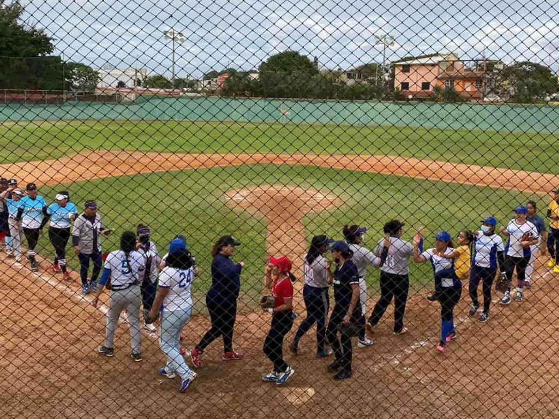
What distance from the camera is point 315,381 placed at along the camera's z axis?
7.78 meters

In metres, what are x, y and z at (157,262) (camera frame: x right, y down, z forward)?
(-1.80, 0.78, 8.81)

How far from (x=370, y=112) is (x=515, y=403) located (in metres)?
15.0

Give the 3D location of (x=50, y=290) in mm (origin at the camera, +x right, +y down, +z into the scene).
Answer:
(-4211, 1487, 10972)

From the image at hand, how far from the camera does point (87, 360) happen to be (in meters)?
8.23

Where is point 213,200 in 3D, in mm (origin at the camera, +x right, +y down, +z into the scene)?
(-2104, -289, 19037)

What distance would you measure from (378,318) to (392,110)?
3.60 m

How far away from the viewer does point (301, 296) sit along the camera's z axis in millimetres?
10799

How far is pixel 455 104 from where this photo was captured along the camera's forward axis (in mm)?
6200

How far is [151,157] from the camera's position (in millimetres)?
28066

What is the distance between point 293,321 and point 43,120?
4926 millimetres

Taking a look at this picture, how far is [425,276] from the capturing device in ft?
39.2

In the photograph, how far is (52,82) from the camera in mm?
6014

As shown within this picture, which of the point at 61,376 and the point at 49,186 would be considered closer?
the point at 61,376

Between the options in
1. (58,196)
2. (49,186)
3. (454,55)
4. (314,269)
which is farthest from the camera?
(49,186)

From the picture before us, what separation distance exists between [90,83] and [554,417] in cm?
617

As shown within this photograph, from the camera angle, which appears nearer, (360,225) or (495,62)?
(495,62)

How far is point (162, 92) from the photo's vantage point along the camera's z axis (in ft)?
17.5

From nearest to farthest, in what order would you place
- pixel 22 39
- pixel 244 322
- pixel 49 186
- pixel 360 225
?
pixel 22 39 < pixel 244 322 < pixel 360 225 < pixel 49 186

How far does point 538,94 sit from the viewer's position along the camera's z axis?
19.5ft

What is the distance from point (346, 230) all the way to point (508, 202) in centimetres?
1211

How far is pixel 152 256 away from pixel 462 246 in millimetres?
4946
